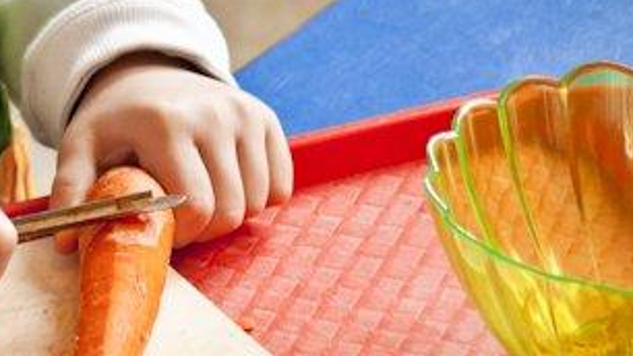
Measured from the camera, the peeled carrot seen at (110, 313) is 72.6 cm away.
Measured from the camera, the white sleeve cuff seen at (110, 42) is 85.5 cm away.
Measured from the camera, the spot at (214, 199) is 79.1 cm away.
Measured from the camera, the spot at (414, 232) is 78.7 cm away.
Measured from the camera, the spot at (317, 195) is 81.5 cm away.
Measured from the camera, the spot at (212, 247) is 79.6 cm away.
